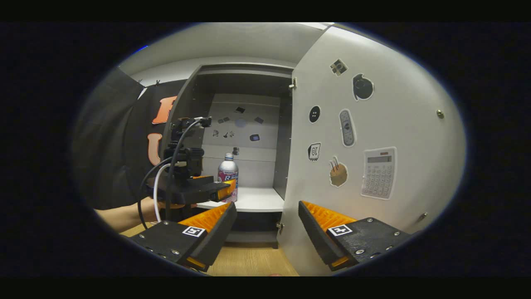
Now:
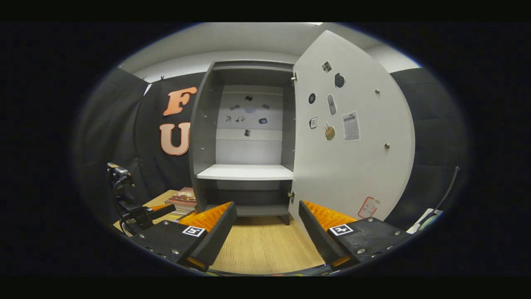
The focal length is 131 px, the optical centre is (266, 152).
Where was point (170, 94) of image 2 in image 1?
[161, 100]
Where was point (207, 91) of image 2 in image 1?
[187, 100]
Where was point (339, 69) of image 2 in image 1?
[360, 70]
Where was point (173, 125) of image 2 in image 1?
[160, 135]
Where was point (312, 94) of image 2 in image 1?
[316, 108]
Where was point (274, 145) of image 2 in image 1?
[266, 166]
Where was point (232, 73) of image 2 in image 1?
[221, 80]
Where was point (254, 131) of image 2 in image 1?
[244, 149]
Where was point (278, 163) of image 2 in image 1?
[269, 186]
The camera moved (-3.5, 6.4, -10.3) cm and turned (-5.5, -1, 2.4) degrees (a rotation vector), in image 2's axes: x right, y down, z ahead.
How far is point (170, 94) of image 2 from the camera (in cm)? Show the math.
Same point in image 1: (161, 100)
Lens distortion: too large to triangulate
Depth by eye ≈ 86.7 cm
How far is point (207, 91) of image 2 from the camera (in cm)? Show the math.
Same point in image 1: (187, 100)
Lens distortion: too large to triangulate
Depth by eye ≈ 48.4 cm
